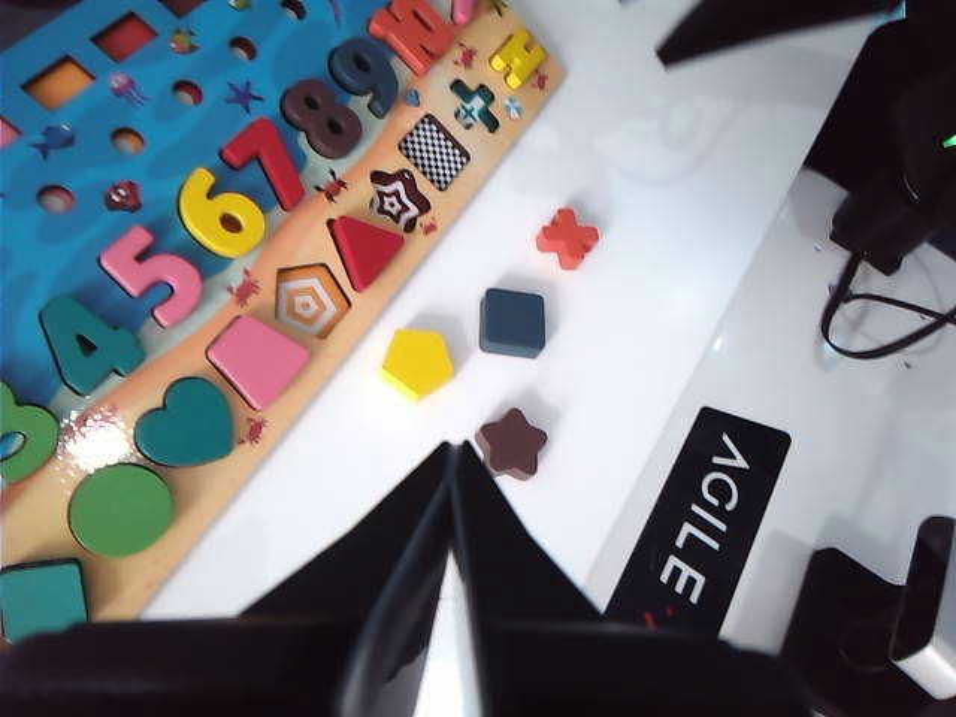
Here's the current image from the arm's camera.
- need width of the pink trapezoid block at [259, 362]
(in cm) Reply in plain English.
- The pink trapezoid block at [259, 362]: about 4.2 cm.
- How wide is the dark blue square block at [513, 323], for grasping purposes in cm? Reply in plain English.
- 4.0 cm or so.
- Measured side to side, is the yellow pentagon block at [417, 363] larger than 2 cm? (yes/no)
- yes
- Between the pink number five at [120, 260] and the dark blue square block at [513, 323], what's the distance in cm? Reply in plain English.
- Straight line: 21.1 cm.
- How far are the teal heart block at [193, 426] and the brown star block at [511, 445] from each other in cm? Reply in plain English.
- ~16.6 cm
